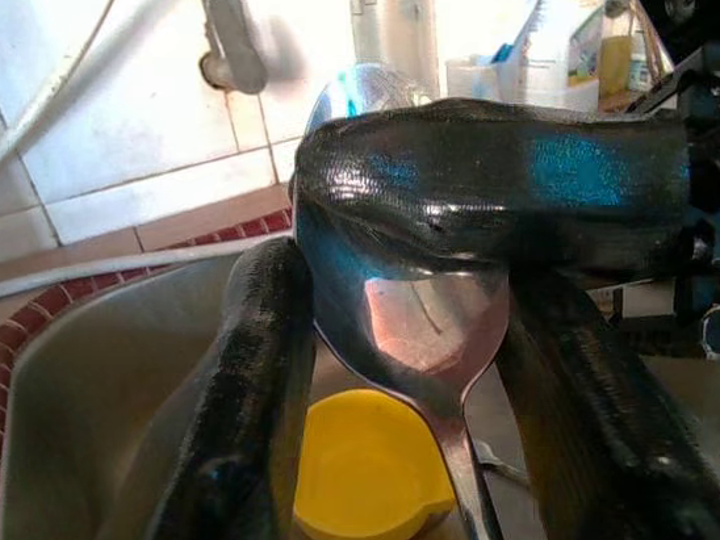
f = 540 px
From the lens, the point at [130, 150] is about 43.4 cm away.
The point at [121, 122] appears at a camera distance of 42.3 cm.
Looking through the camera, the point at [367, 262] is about 10.1 cm away.
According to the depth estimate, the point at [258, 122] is 47.8 cm from the camera.
